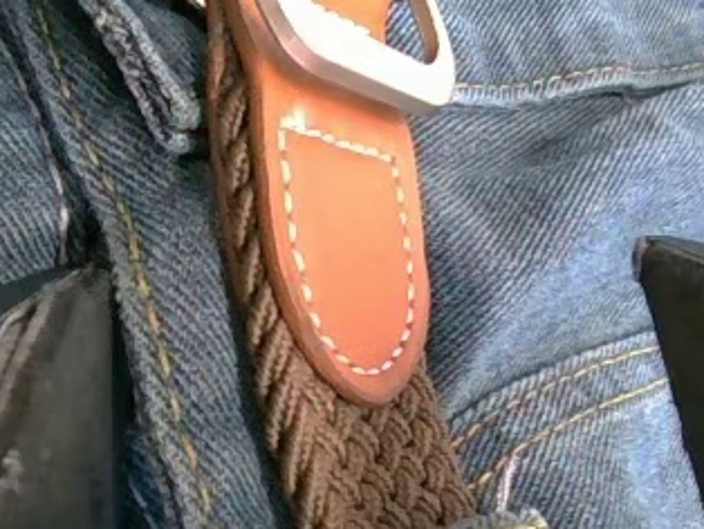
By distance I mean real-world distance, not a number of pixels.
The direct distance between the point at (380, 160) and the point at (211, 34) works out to 2.6 centimetres.
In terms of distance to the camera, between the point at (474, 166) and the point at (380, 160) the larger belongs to the point at (474, 166).
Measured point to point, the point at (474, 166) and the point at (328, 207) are 3.9 centimetres apart.
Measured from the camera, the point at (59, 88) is 10.4 centimetres away.
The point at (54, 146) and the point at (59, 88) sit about 0.7 centimetres from each other.
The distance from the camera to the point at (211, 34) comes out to 10.8 centimetres.
